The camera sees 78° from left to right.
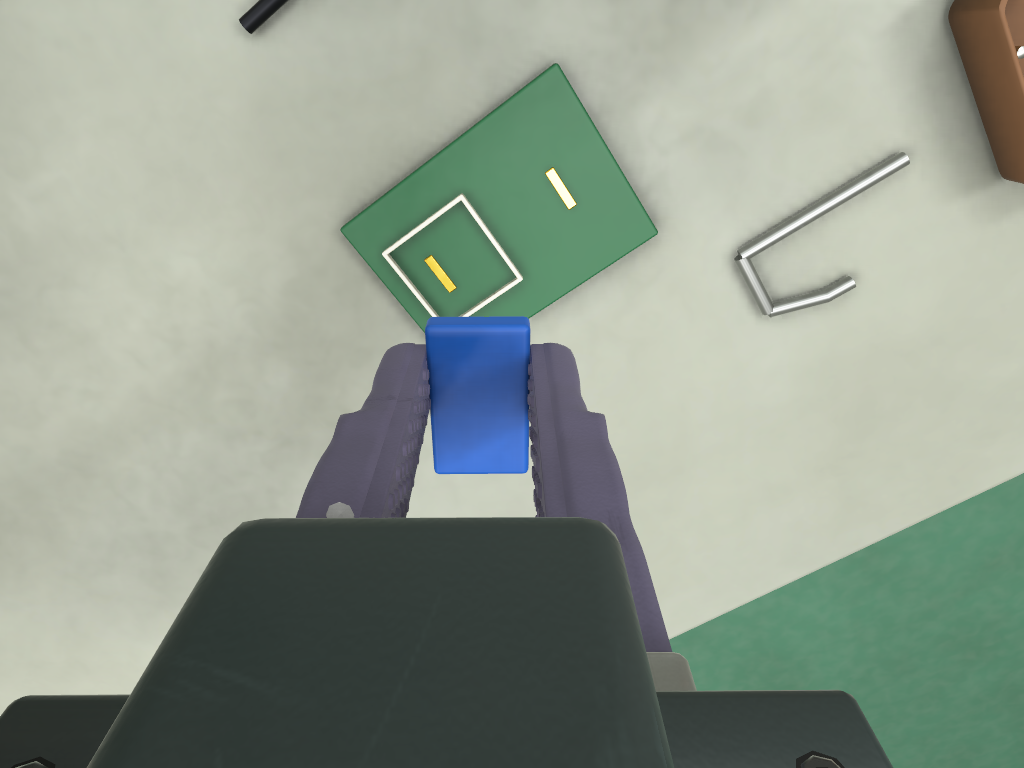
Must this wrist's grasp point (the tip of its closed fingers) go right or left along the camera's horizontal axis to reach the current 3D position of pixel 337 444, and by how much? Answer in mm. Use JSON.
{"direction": "left", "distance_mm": 24}

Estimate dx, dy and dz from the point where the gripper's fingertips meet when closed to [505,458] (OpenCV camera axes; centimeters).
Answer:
(0.7, 2.3, 0.3)

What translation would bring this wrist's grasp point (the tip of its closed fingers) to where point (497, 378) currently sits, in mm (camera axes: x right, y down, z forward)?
(5, 2, -8)

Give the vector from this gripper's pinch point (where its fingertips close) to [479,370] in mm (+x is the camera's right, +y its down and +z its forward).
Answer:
(0, 0, -9)

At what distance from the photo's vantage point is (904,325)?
48.5 cm

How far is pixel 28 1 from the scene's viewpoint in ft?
1.26

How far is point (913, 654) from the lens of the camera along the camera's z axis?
5.921 ft

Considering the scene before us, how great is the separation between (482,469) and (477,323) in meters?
0.04

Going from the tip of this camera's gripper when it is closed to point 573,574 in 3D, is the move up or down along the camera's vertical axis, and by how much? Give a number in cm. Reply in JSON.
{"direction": "down", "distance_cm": 1.7}

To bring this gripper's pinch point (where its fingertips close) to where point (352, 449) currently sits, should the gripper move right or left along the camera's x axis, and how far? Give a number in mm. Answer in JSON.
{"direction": "left", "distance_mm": 21}

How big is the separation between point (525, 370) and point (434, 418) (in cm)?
2.7

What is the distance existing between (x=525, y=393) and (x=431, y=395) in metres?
0.02

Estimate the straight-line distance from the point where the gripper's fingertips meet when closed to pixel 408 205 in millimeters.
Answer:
293

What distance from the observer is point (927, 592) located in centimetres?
169.7

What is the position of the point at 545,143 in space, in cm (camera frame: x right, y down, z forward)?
(2.2, -15.6, 41.2)

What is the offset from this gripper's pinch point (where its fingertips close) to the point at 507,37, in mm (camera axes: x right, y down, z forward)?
(6, -213, 227)

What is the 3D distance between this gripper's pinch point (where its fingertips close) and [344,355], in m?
0.35

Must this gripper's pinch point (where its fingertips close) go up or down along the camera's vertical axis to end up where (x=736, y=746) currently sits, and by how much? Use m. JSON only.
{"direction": "down", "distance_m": 0.035}

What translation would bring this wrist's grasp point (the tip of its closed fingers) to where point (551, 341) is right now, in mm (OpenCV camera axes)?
(39, -30, 320)

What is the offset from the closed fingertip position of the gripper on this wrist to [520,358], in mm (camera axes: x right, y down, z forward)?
(11, -3, -10)
